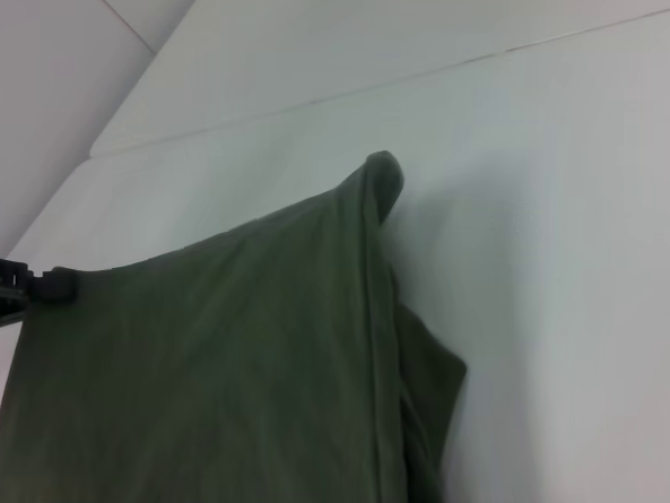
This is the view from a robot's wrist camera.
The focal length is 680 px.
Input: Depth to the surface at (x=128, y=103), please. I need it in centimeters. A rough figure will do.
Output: Its depth is about 89 centimeters.
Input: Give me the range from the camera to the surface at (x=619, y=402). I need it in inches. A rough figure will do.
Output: That's 10 inches.
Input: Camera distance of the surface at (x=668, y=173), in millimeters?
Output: It's 298 millimeters away.
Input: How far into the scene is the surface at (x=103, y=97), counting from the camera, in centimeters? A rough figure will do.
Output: It's roughly 92 centimeters from the lens.
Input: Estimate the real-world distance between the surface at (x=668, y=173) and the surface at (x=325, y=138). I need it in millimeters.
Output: About 261 millimeters, straight-line.
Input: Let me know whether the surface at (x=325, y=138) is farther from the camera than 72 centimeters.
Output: No
